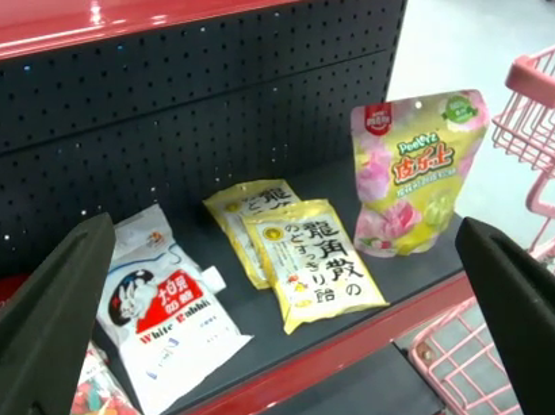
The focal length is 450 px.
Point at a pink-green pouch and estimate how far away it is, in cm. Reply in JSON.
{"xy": [417, 171], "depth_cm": 52.4}
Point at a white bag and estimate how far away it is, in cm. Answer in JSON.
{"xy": [154, 304], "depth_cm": 48.8}
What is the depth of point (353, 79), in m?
0.66
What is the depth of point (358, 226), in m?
0.58
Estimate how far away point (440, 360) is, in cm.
89.9
